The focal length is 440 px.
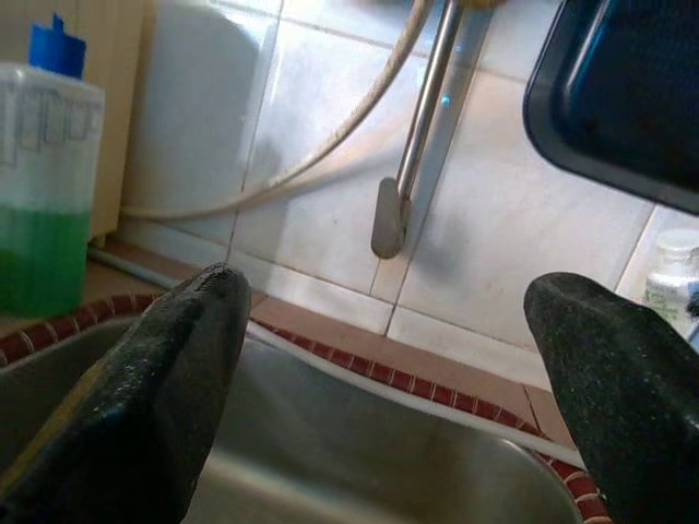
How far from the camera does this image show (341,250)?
0.463 metres

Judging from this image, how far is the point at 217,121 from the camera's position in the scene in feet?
1.516

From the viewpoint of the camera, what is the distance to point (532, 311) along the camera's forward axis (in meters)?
0.104

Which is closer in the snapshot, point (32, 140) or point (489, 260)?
point (32, 140)

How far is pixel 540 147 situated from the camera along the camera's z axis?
39.5cm

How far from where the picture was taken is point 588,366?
0.079 metres

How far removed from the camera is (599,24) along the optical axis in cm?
34.3

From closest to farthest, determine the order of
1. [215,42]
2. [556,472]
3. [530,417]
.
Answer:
[556,472], [530,417], [215,42]

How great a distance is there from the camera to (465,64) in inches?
15.74

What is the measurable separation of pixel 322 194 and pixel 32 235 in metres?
0.249

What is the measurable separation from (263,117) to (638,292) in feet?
1.328

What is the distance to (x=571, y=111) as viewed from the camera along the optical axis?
1.209ft

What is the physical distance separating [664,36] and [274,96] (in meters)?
0.335

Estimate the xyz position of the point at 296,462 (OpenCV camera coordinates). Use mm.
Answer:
(-49, 195, 417)

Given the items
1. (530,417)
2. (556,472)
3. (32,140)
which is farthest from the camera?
(530,417)

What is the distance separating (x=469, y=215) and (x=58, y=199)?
34.3 centimetres

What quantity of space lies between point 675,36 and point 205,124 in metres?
0.420

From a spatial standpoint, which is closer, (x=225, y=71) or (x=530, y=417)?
(x=530, y=417)

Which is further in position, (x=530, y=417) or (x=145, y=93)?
(x=145, y=93)

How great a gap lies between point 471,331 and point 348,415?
0.154 m

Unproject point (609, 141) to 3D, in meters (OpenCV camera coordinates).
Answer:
(0.219, -0.097, 0.365)

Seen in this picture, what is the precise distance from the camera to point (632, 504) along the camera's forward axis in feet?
0.224

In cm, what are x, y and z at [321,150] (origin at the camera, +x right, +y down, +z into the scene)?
(-2.4, -9.7, 39.8)
